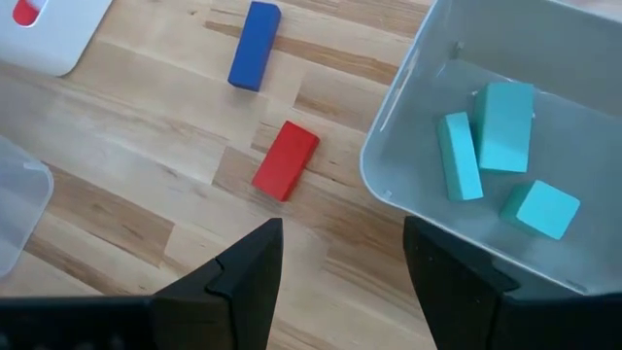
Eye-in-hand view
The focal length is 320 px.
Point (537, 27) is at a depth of 19 cm.
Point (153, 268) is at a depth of 28 cm.
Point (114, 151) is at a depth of 30 cm.
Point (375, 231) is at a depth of 26 cm.
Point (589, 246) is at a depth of 23 cm.
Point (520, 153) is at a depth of 21 cm.
